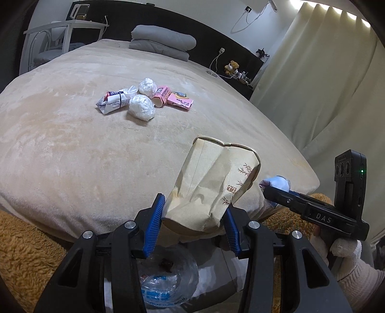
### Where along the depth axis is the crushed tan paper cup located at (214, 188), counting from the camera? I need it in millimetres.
Roughly 106 mm.

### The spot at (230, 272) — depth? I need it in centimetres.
About 57.3 cm from the camera.

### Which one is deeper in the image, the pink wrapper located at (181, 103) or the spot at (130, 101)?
The pink wrapper located at (181, 103), I'd say.

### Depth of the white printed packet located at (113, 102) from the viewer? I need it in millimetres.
246 mm.

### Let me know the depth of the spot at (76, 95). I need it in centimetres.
Its depth is about 24.2 cm.

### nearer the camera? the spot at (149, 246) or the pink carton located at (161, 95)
That would be the spot at (149, 246).

